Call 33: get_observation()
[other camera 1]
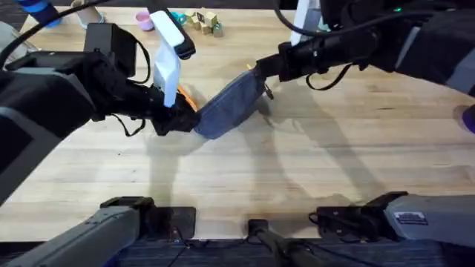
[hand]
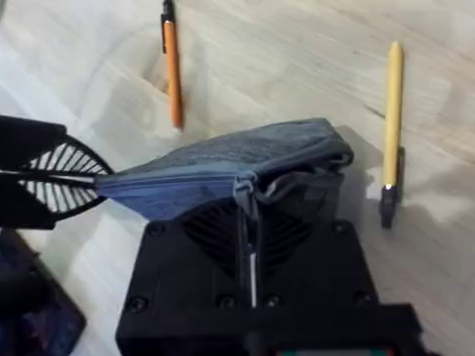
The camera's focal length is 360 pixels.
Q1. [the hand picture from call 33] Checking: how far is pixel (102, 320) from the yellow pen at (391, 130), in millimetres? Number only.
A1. 385

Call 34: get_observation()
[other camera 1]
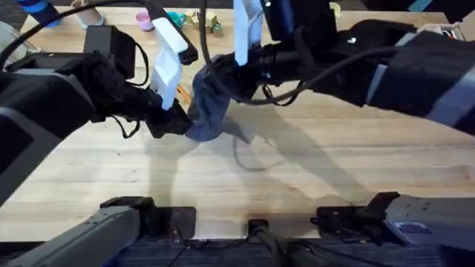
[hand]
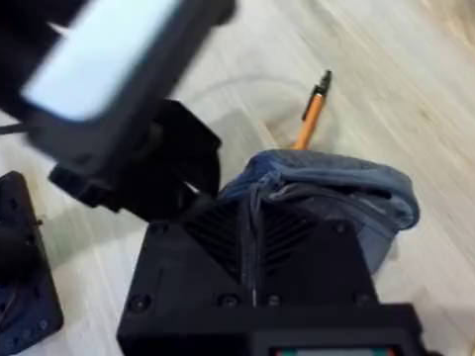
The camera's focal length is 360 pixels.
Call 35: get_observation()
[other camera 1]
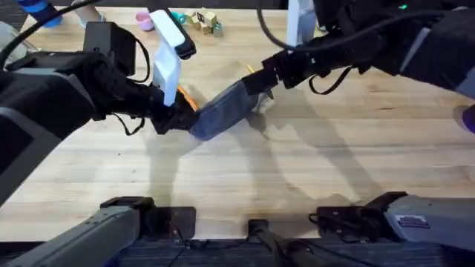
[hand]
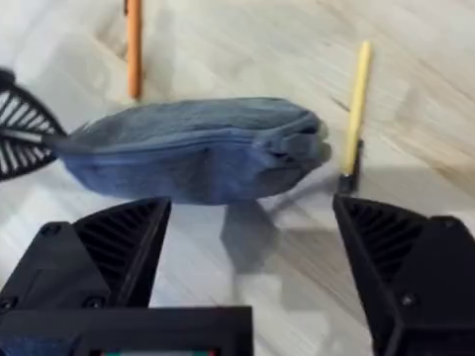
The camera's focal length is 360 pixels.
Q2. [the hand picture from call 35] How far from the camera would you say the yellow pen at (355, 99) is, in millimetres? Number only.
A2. 299

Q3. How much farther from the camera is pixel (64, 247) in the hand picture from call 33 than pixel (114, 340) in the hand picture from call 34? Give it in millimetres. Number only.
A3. 105

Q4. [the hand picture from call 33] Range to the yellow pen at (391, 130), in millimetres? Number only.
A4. 278

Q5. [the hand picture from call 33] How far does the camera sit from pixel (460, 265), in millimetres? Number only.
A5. 260

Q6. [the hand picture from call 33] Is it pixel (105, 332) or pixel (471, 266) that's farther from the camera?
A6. pixel (105, 332)

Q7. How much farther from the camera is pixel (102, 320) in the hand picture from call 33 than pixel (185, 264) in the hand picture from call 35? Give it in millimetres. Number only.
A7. 92

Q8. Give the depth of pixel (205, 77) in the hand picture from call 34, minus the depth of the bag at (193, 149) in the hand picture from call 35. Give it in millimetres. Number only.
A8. 184

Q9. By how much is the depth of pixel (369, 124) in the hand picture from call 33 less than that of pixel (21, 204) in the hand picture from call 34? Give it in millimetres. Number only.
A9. 140

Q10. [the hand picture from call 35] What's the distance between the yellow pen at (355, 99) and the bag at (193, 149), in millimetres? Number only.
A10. 144

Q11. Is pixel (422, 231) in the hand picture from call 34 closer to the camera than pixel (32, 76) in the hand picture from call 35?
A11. yes

